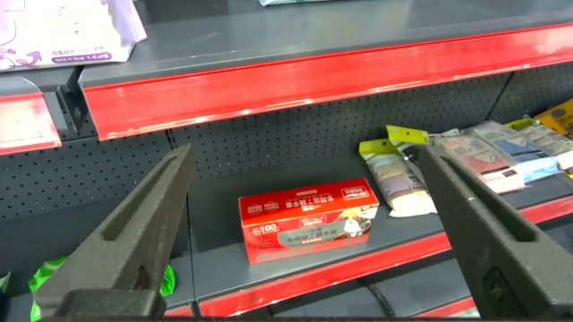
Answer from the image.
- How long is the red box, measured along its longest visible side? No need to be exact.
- about 23 centimeters
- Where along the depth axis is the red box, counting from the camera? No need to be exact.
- about 49 centimeters
